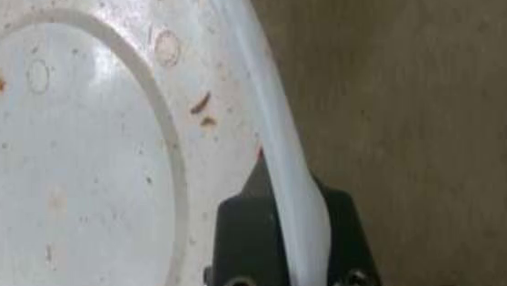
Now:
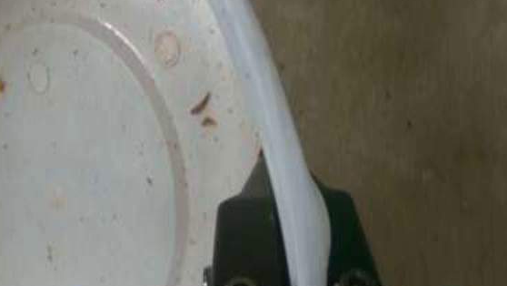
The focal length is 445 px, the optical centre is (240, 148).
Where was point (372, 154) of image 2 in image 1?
[335, 141]
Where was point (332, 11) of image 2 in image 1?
[295, 26]
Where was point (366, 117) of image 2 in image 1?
[329, 111]
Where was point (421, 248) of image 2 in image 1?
[379, 214]
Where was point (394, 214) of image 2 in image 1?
[356, 188]
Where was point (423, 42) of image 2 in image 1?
[369, 45]
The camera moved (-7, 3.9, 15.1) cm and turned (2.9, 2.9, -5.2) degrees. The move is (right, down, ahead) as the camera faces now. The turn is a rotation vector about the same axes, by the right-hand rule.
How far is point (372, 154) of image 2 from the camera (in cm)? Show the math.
Match in image 1: (335, 141)
Lens distortion: small
With the camera's turn undone = (335, 141) rotated by (-2.9, -2.9, 5.2) degrees = (311, 171)
Parallax in x = 311 - 372 = -61 px
Pixels from centre = 311 - 240 = 71 px
Depth = (focal length × move right - pixels from centre × move ahead) / parallax = (445 × (-7) - 71 × 15.1) / (-61) = (-3115 - 1072.1) / (-61) = -4187.1 / (-61) = 68.6 cm
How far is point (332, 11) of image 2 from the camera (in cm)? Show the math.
Match in image 1: (295, 26)
Lens distortion: small, but non-square pixels can throw off triangulation
Estimated depth ≈ 69.7 cm
